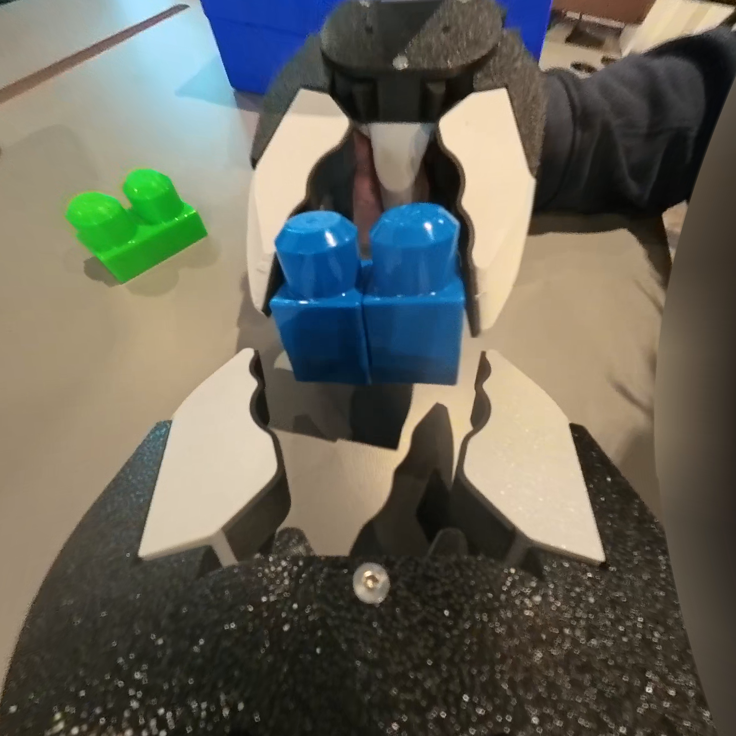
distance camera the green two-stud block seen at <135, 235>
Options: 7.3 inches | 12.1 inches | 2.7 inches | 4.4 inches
7.3 inches
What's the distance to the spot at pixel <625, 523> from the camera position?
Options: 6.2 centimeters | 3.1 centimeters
6.2 centimeters
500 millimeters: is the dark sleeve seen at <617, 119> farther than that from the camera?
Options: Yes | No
No
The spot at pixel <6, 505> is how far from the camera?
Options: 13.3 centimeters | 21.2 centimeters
13.3 centimeters
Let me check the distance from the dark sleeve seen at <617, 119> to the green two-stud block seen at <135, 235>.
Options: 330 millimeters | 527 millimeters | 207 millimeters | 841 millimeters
330 millimeters
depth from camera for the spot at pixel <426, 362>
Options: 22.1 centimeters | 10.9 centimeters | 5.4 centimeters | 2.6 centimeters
10.9 centimeters
